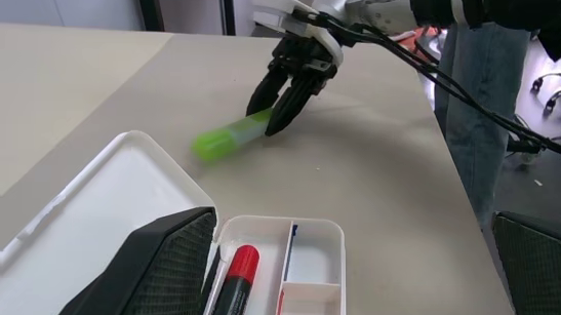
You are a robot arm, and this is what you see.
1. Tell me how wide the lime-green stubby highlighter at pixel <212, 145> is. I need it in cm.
2.4cm
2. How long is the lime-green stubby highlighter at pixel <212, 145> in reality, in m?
0.080m
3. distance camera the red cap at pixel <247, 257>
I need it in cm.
27.2cm
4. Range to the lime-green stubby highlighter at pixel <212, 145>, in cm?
38.0cm
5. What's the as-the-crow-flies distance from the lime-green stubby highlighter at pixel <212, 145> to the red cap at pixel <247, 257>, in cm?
15.0cm
